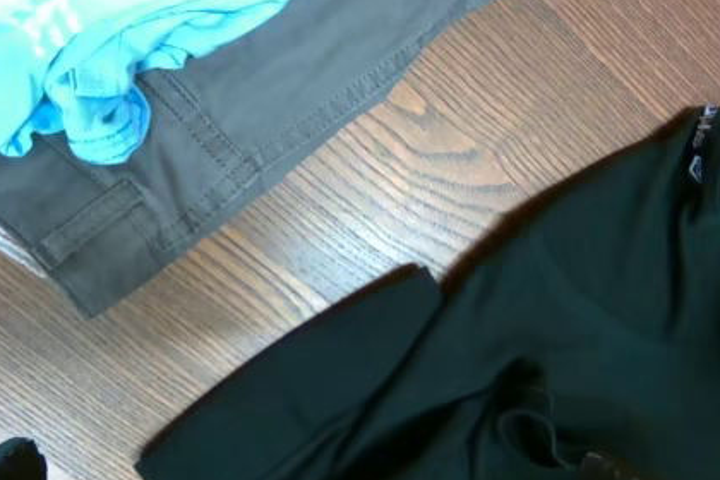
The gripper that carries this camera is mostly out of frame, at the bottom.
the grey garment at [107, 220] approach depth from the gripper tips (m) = 0.14
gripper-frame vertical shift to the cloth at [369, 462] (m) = down 0.16
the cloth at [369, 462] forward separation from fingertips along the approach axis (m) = 0.16
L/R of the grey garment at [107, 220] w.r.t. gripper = left
